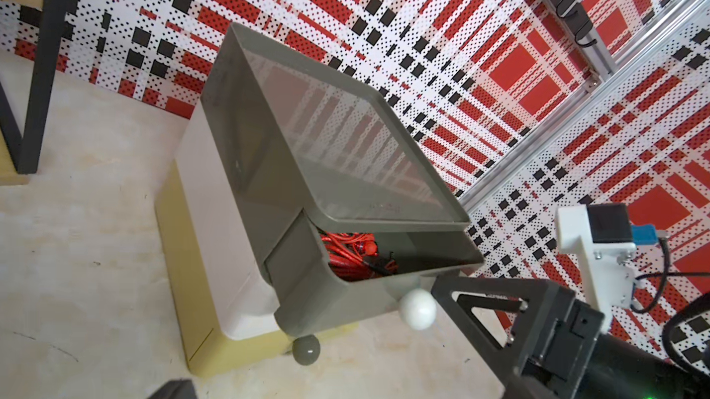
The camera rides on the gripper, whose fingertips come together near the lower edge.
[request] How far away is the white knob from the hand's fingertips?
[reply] approximately 15.5 cm
